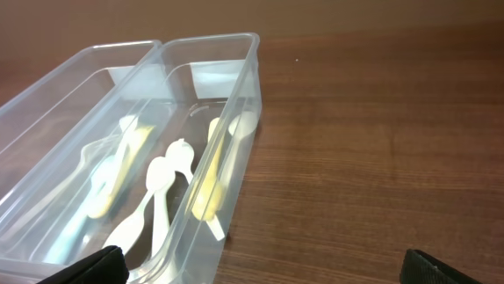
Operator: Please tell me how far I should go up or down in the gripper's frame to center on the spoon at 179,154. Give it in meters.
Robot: 0.068m down
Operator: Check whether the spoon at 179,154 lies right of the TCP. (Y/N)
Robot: N
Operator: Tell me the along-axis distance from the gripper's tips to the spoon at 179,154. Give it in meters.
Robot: about 0.242m
